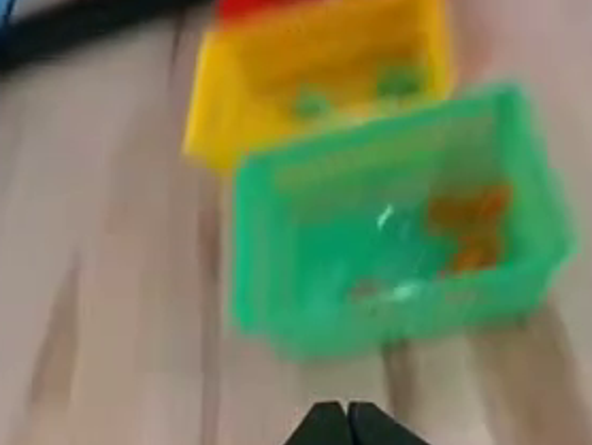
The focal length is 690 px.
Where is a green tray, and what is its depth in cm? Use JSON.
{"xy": [367, 182], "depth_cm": 38.0}
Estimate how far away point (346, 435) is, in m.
0.092
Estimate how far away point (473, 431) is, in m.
0.312
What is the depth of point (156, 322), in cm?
40.7
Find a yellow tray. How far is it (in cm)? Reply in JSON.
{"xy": [314, 50], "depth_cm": 44.5}
